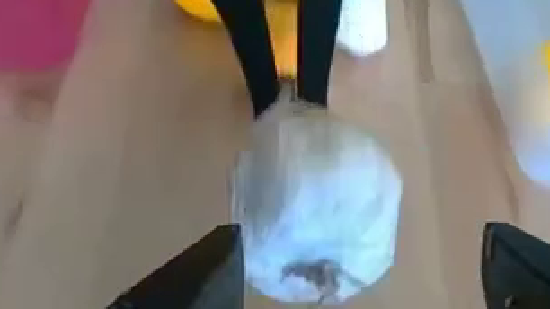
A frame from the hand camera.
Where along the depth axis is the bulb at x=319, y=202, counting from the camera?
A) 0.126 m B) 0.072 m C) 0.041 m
A)
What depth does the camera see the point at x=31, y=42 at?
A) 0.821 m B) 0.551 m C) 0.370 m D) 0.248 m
C)
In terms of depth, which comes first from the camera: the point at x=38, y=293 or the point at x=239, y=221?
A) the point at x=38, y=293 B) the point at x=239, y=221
B)
